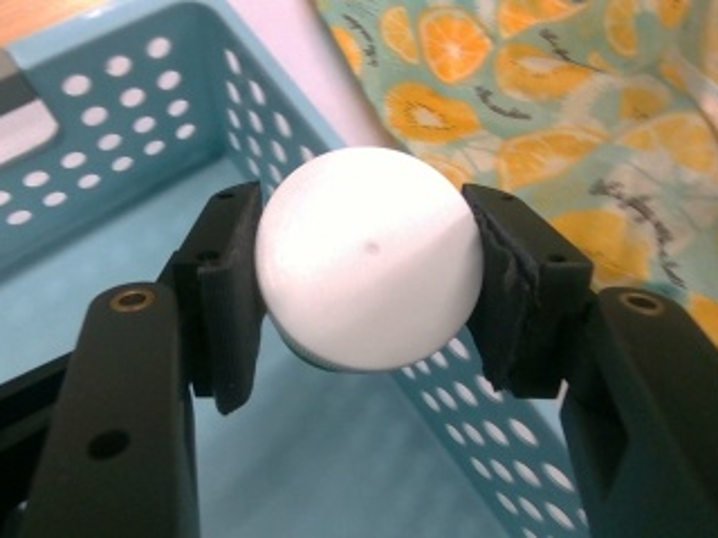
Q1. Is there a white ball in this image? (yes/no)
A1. Yes

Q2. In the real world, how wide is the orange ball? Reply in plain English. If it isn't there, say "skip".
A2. skip

